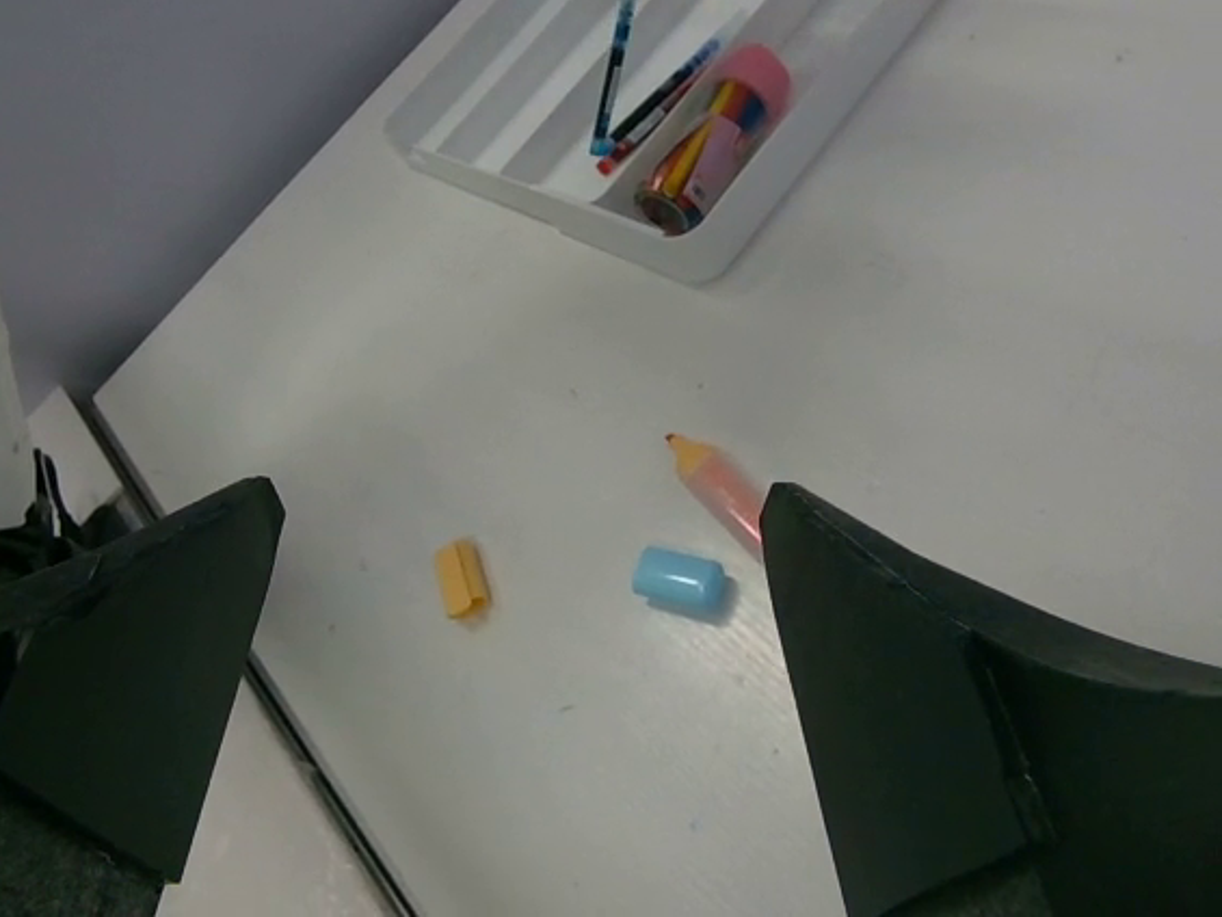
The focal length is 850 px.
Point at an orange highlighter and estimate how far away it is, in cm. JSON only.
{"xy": [710, 474], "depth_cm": 41.9}
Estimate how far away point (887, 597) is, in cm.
9.5
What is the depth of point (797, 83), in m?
0.538
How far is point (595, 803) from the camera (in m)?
0.368
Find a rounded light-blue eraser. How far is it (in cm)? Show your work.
Position in the image: (686, 582)
Edge pixels: (637, 571), (725, 593)
Size in the image = √((725 - 637)² + (593 - 571)²) = 91 px
Physical size ≈ 4.2 cm
Distance = focal length × physical size / size in the image = 850 × 4.2 / 91 = 39.2 cm
